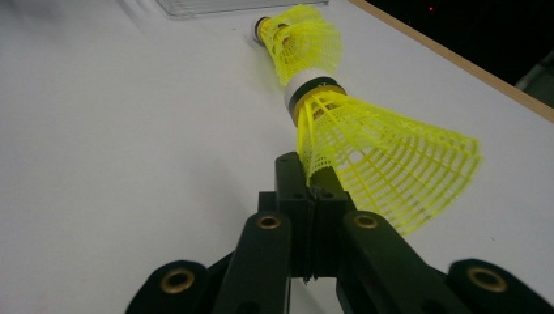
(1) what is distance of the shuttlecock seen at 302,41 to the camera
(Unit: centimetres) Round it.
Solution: Roughly 26 cm.
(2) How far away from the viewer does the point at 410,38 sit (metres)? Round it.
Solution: Depth: 0.41 m.
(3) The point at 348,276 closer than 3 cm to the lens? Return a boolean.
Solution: false
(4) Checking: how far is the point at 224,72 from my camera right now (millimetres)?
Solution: I'd say 268 mm.
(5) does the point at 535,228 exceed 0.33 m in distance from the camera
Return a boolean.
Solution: false
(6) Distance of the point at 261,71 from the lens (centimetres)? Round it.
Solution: It's roughly 28 cm from the lens.
